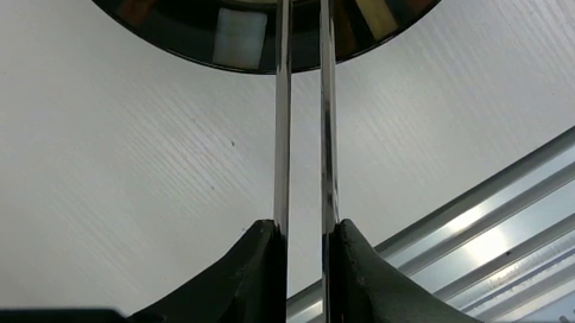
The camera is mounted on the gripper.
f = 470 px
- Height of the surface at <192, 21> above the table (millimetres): 22
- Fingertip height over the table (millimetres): 122
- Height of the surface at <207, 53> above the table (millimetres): 27
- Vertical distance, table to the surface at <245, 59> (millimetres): 26
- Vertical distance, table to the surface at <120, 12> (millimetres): 28
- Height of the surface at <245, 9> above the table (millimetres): 16
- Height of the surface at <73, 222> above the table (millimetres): 0
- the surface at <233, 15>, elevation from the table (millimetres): 18
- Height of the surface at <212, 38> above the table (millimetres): 24
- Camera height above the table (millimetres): 252
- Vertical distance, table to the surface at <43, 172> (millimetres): 0
